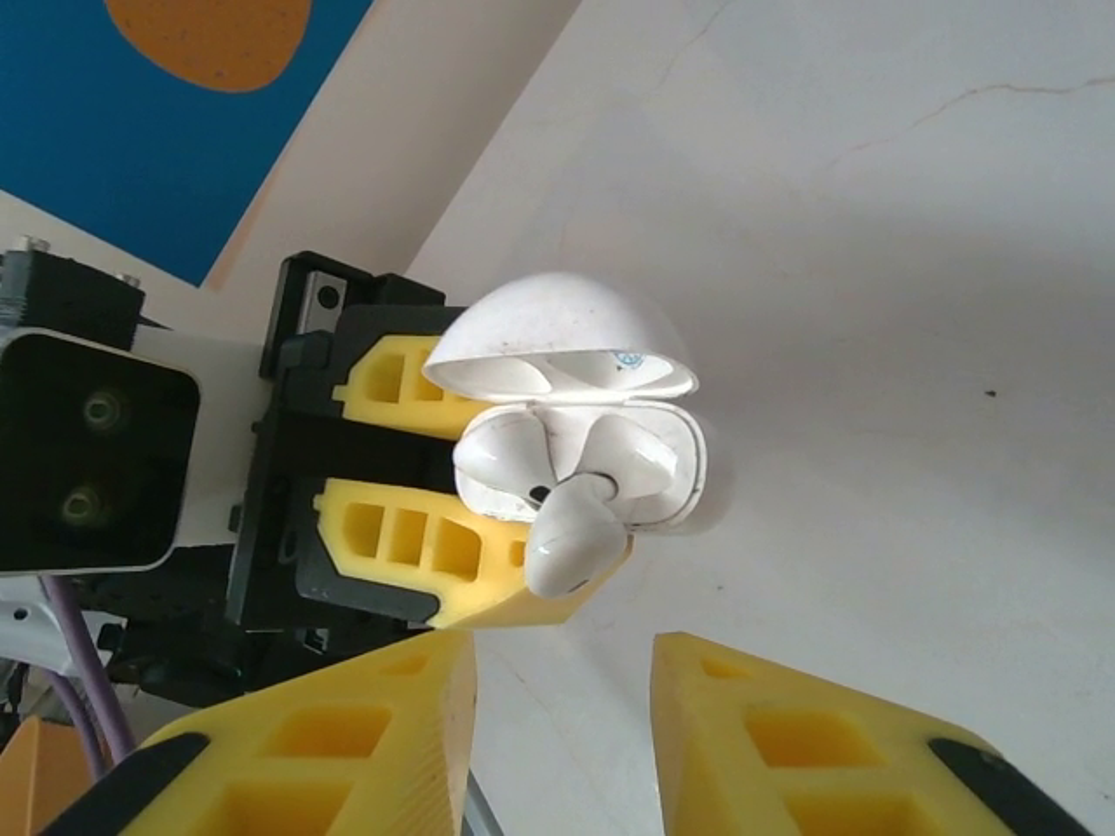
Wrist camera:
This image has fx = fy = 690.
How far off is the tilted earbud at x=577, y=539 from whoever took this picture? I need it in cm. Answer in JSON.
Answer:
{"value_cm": 10}
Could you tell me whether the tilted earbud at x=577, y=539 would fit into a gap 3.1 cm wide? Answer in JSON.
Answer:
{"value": true}
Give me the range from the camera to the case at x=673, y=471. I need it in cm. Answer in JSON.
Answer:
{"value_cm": 10}
